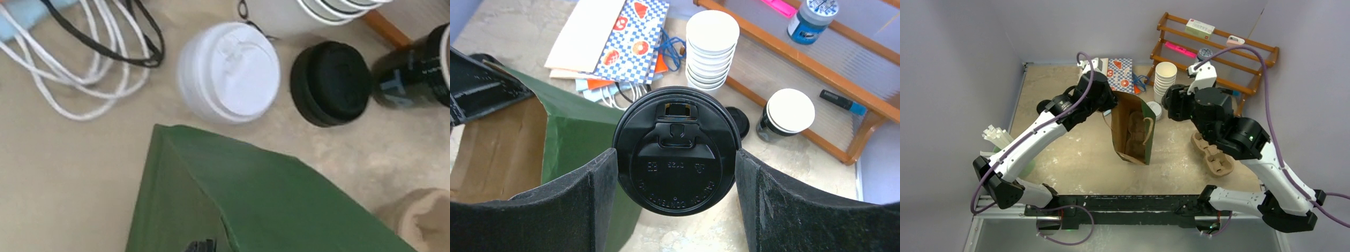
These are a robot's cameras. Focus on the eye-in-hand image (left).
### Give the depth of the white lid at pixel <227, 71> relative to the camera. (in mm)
431 mm.

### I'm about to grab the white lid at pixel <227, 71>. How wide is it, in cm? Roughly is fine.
9 cm.

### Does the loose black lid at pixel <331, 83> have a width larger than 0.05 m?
Yes.

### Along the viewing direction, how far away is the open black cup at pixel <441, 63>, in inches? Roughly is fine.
19 in.

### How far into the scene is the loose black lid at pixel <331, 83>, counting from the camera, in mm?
501 mm.

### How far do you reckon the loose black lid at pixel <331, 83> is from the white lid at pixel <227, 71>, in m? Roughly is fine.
0.12 m.

